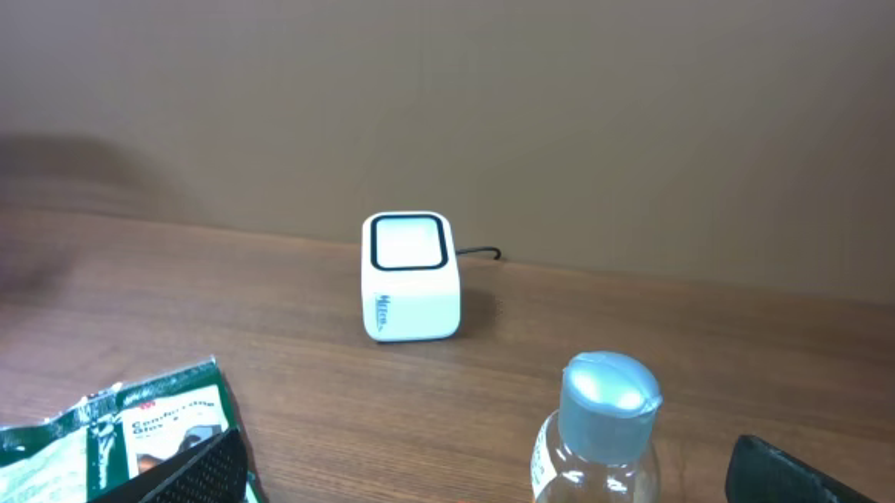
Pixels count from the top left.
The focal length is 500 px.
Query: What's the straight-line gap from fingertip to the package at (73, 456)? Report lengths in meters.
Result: 0.353 m
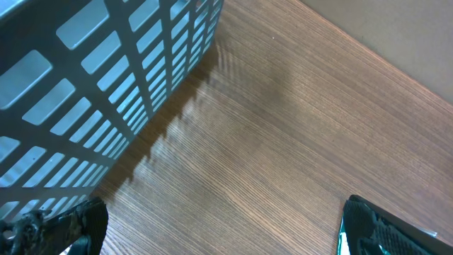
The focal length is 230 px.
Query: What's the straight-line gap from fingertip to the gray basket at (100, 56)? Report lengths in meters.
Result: 0.105 m
